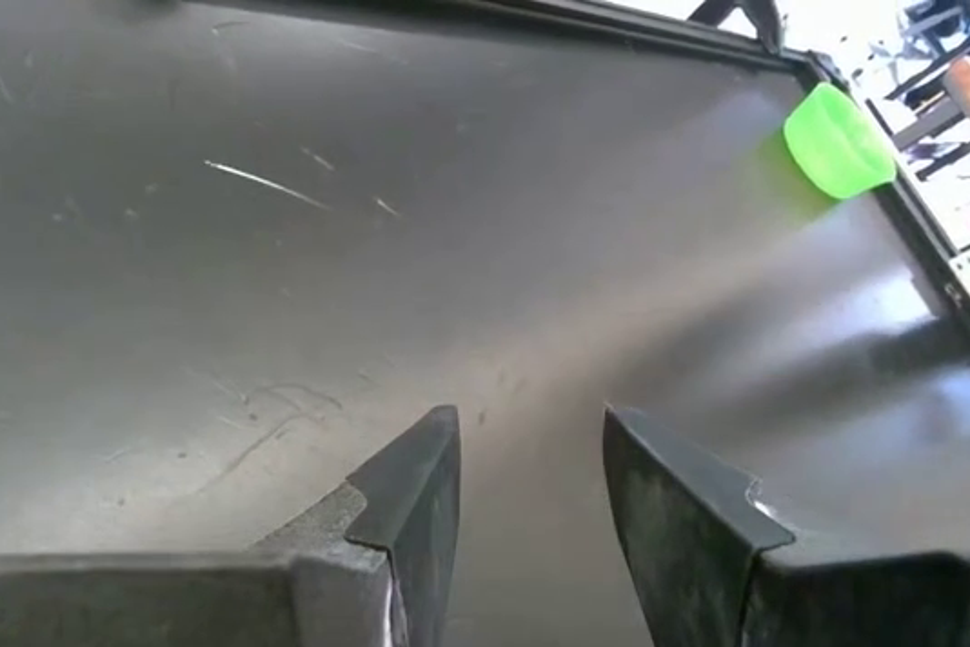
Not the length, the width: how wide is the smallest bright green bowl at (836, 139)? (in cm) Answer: 9.3 cm.
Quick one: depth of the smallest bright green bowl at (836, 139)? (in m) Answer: 0.465 m.
